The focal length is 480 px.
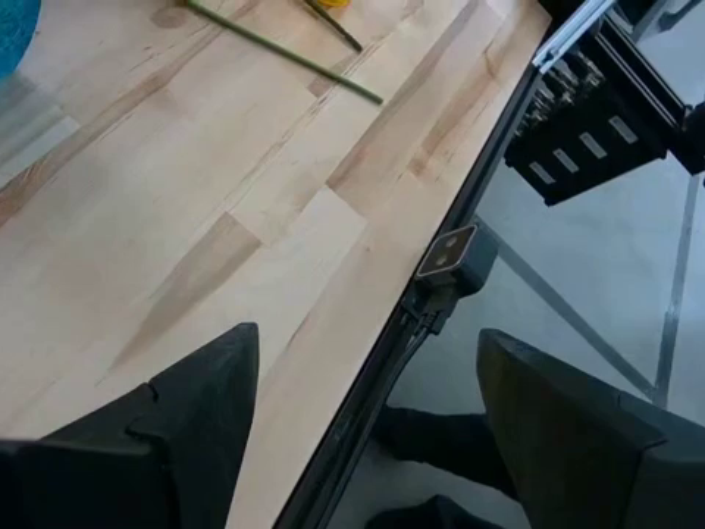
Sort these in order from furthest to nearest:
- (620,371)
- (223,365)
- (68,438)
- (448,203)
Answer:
(620,371) > (448,203) > (223,365) > (68,438)

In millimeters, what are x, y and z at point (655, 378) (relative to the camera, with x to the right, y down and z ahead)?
(1212, 456, 1938)

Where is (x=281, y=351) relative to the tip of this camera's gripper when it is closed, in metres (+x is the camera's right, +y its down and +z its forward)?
(-0.050, 0.034, 0.180)

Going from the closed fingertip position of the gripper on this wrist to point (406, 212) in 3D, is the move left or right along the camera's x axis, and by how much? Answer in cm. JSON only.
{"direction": "right", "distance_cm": 3.6}

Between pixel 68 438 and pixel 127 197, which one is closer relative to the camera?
pixel 68 438

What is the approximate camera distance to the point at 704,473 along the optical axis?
52 millimetres

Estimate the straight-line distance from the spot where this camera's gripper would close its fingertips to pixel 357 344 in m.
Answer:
0.212

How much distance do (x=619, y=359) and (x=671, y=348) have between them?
1.289ft

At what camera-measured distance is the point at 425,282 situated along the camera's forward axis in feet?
1.112

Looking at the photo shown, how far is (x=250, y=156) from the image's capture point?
32.0 cm

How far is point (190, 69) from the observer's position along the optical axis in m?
0.317

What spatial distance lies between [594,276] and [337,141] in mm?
1848

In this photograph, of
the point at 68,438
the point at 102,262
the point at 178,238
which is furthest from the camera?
the point at 178,238

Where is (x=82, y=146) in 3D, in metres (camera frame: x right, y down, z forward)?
(-0.156, -0.068, 0.266)

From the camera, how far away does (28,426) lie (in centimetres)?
21.6

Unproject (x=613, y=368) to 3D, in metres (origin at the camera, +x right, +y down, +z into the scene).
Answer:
(0.977, 0.390, 1.817)

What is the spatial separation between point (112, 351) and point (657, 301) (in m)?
2.372

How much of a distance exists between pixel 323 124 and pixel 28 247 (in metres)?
0.214

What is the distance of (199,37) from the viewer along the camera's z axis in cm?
32.8

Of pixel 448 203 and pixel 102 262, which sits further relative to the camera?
pixel 448 203

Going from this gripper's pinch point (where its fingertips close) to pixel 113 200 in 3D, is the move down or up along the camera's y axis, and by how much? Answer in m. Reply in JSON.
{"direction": "up", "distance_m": 0.057}

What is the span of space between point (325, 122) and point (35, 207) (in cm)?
20.4

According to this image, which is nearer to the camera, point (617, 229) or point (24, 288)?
point (24, 288)

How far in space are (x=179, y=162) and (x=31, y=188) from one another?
83 millimetres

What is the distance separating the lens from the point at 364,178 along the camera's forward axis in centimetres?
36.5

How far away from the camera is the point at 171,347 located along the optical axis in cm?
25.9

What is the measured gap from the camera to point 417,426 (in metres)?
1.119
